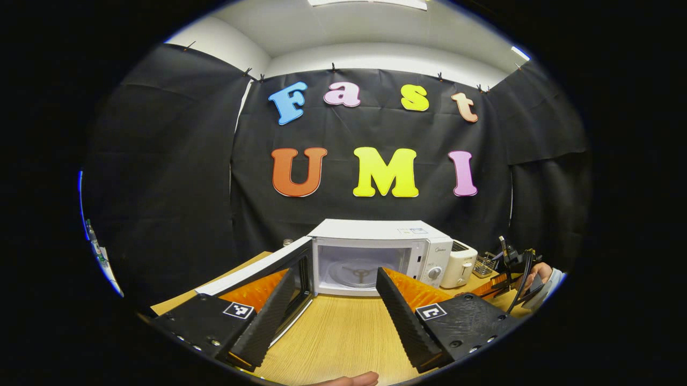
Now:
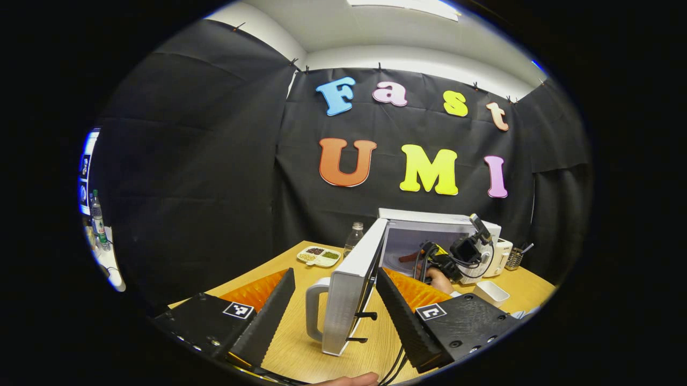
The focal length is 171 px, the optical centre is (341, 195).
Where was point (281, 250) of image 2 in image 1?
[244, 260]
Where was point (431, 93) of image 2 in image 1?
[387, 89]
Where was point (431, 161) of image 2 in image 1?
[387, 162]
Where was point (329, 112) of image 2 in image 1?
[281, 121]
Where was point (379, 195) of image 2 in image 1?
[332, 203]
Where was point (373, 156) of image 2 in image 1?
[324, 163]
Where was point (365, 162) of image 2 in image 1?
[316, 170]
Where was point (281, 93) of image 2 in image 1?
[235, 106]
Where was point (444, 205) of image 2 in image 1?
[403, 208]
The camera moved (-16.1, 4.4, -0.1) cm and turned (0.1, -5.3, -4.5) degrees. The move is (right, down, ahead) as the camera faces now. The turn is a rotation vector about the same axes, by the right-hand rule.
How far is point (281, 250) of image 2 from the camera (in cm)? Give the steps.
In image 1: (244, 260)
Lens distortion: too large to triangulate
Depth ≈ 89.8 cm
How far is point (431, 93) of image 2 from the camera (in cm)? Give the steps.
In image 1: (387, 89)
Lens distortion: too large to triangulate
Depth ≈ 80.5 cm
